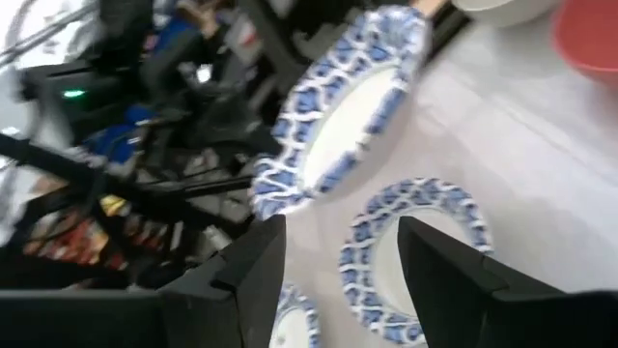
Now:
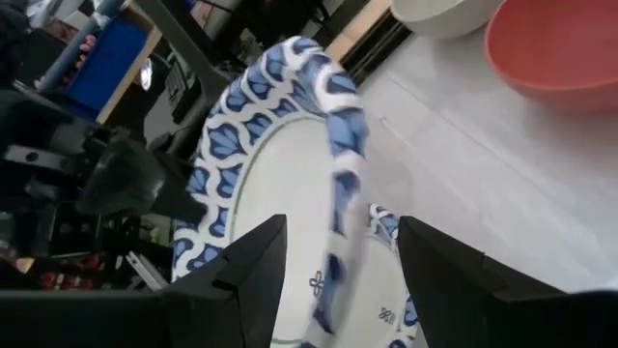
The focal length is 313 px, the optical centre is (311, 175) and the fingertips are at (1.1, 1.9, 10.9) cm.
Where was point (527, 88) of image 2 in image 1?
[595, 71]
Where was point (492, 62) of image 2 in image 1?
[561, 47]
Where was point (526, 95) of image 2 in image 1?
[593, 78]
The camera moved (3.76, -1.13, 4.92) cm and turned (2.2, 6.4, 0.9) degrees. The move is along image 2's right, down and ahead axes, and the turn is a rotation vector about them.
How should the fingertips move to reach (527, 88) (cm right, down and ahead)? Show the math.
Match in image 1: (595, 71)
Lens distortion: small
Without the rotation = (595, 71) rotated by (-2.2, -6.4, -0.9) degrees = (533, 89)
Parallax in x = 533 - 527 = 6 px, too small to triangulate
Depth: about 23.1 cm
Right of the camera: about 16.2 cm
Down from the camera: about -6.5 cm
Offset = (right, down, depth) - fingertips = (16.2, -6.5, 23.1) - (1.1, 1.9, 10.9) = (15.1, -8.4, 12.2) cm
Between the fingers? no
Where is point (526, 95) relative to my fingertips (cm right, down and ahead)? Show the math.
Match in image 1: (593, 78)
Lens distortion: small
Without the rotation = (593, 78) rotated by (-2.2, -6.4, -0.9) degrees = (531, 95)
Parallax in x = 531 - 526 = 5 px, too small to triangulate
Depth: about 24.4 cm
Right of the camera: about 17.0 cm
Down from the camera: about -6.4 cm
Offset = (right, down, depth) - fingertips = (17.0, -6.4, 24.4) - (1.1, 1.9, 10.9) = (15.9, -8.3, 13.5) cm
Between the fingers? no
